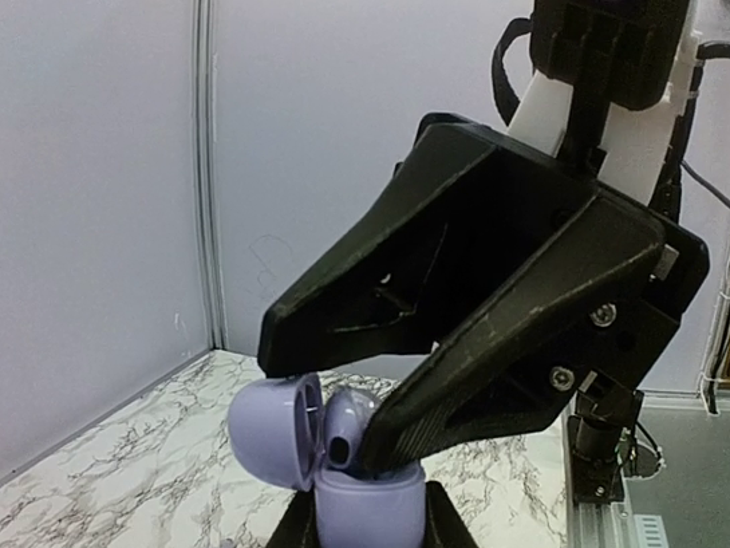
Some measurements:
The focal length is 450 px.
Seen from the camera, the lilac earbud seen at column 346, row 422 lies at a depth of 81 mm.
The small pale scrap seen at column 219, row 547 has a depth from the camera of 420 mm.
In this photo, of the pale lilac charging case seen at column 370, row 513 and the metal rail seen at column 600, row 539, the more distant one is the metal rail.
Given pixel column 10, row 523 and pixel column 369, row 115, the farther one from the lens is pixel column 369, row 115.
Measured point to point, the pale lilac charging case seen at column 370, row 513 and the metal rail seen at column 600, row 539 are 506 mm apart.
Of pixel column 678, row 371 and pixel column 220, row 177, the one nearer the lens is pixel column 678, row 371.
Going straight from pixel column 690, row 170 to the lilac earbud seen at column 346, row 422 covers 760 mm.
Pixel column 188, row 517 sits 460 mm from the camera.
